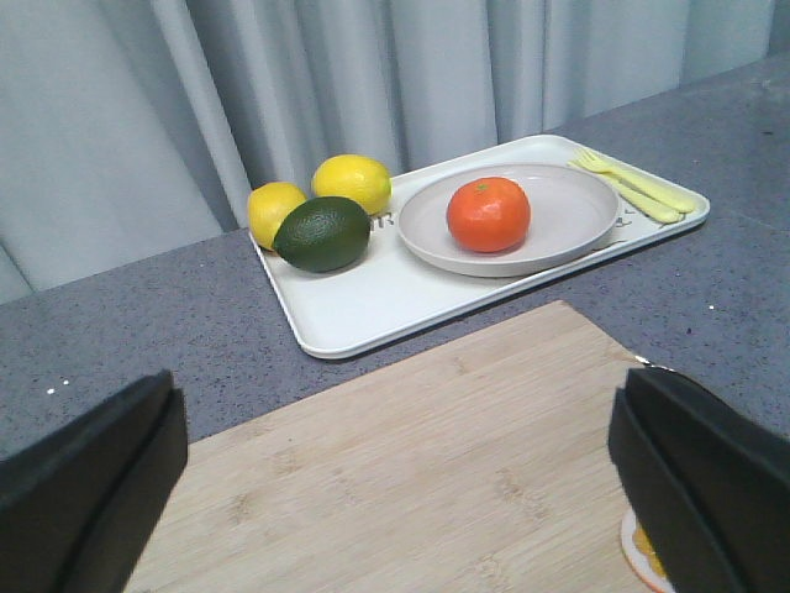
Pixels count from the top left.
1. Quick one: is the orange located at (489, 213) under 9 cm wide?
yep
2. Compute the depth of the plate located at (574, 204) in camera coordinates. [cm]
approximately 58.4 cm
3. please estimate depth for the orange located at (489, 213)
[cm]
approximately 49.3 cm
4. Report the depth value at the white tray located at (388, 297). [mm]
approximately 496 mm
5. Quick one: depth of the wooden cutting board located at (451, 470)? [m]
approximately 0.331 m
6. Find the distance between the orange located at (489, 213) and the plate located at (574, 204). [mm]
approximately 134 mm
